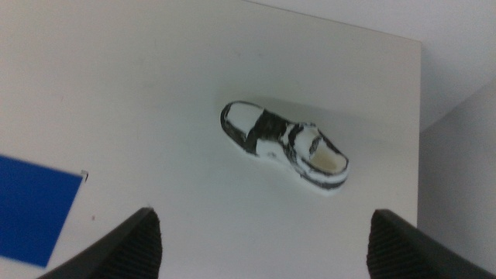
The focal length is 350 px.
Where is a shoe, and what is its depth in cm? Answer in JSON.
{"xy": [284, 145], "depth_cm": 38.2}
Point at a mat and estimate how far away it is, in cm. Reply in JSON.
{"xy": [32, 209], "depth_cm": 38.8}
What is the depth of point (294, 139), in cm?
37.5
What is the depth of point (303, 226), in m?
0.405
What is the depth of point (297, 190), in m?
0.421
